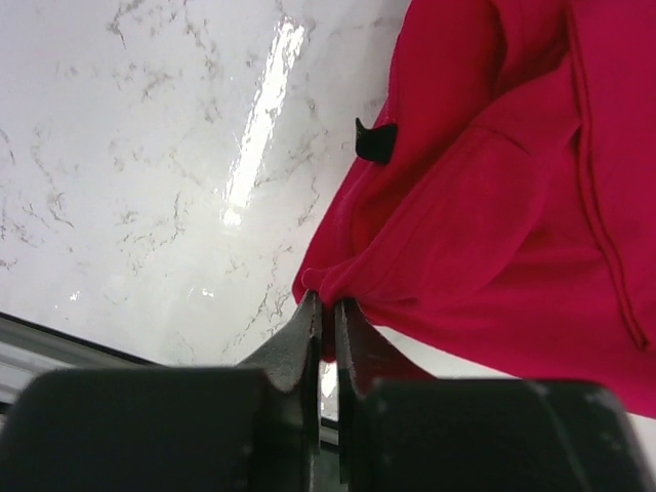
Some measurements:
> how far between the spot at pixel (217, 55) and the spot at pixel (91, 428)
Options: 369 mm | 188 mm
188 mm
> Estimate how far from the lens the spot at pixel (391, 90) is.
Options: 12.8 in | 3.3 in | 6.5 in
6.5 in
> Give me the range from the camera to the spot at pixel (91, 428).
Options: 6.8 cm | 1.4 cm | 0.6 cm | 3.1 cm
3.1 cm
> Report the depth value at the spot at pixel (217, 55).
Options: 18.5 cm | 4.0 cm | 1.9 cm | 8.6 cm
18.5 cm
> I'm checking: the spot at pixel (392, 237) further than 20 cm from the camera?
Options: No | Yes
No
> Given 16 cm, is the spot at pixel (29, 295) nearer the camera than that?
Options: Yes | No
No
